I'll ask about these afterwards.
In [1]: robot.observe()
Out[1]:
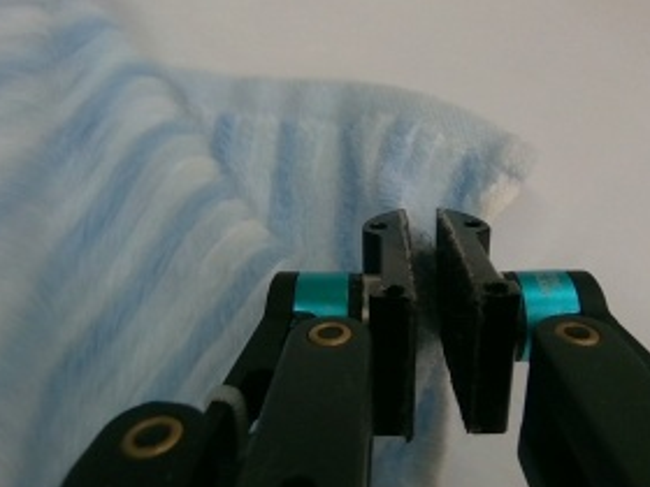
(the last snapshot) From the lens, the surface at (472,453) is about 4 in away.
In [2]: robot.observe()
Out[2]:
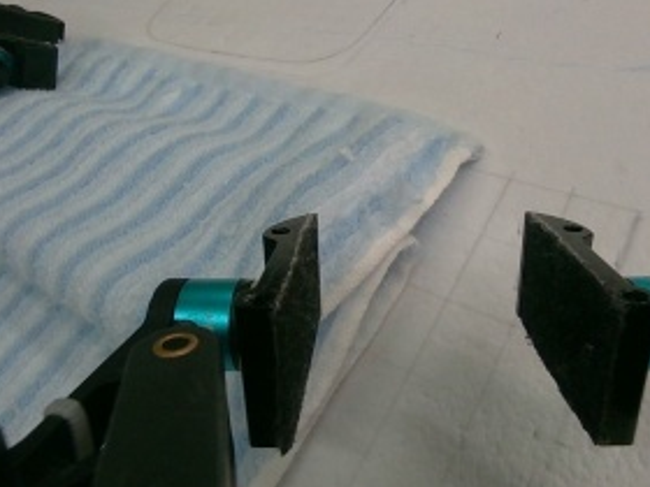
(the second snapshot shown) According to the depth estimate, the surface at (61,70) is 11 in from the camera.
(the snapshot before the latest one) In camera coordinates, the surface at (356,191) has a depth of 4 in.
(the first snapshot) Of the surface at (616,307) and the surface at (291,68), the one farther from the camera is the surface at (291,68).
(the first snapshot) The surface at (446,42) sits 6 in from the camera.
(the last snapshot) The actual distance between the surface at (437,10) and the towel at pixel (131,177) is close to 6 in.
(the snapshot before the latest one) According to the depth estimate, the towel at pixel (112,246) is 4 in from the camera.
